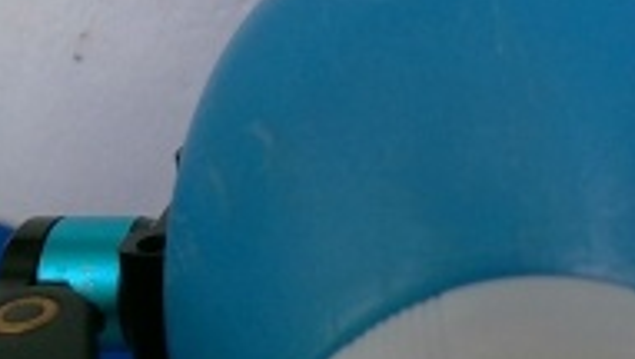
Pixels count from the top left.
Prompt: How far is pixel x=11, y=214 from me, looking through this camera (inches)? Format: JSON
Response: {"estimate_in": 9.8}

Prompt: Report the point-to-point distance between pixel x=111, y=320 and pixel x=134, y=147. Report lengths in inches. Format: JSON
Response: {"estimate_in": 5.8}

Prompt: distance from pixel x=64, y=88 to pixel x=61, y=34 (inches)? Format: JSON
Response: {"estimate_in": 0.7}

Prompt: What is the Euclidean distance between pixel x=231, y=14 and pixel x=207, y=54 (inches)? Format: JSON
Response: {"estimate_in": 0.6}

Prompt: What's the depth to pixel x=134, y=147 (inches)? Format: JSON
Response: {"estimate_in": 9.5}

